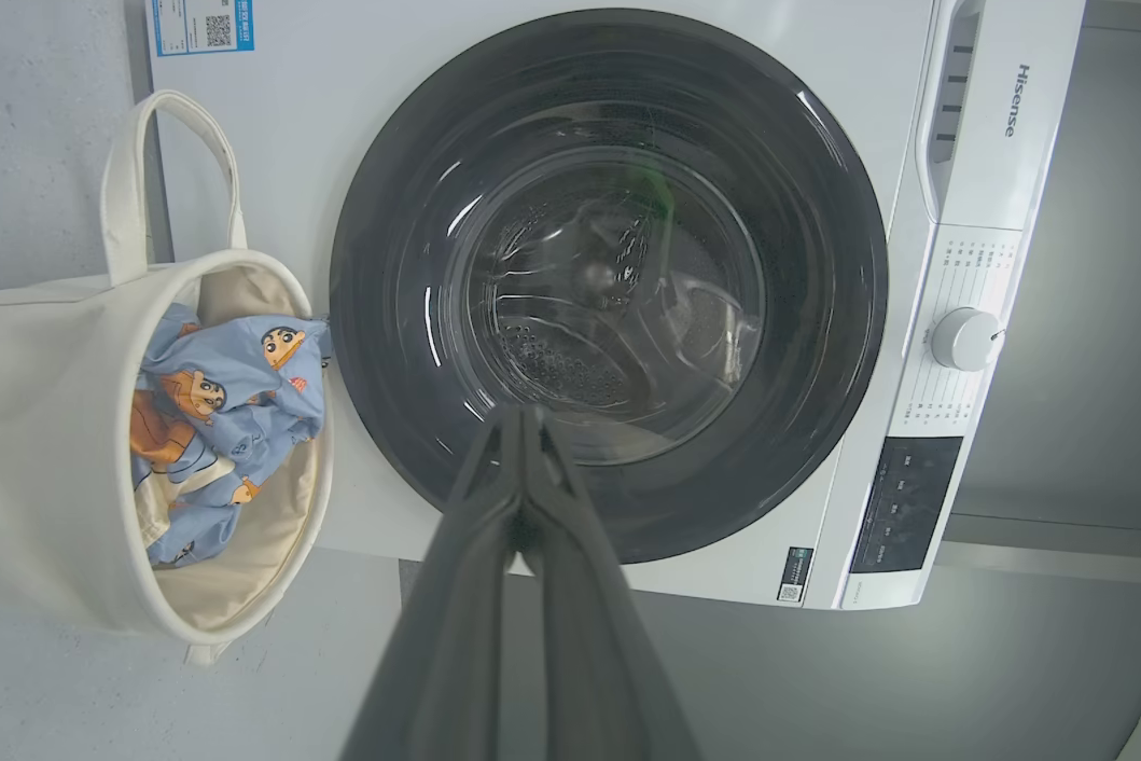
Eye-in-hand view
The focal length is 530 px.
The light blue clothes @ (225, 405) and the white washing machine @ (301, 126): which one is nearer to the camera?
the light blue clothes
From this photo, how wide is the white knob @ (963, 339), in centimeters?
6.1 centimeters
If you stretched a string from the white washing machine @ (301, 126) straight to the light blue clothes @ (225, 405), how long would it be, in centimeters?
29.8 centimeters
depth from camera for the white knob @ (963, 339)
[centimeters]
52.6 centimeters
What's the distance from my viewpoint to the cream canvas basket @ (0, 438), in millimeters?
348 millimeters
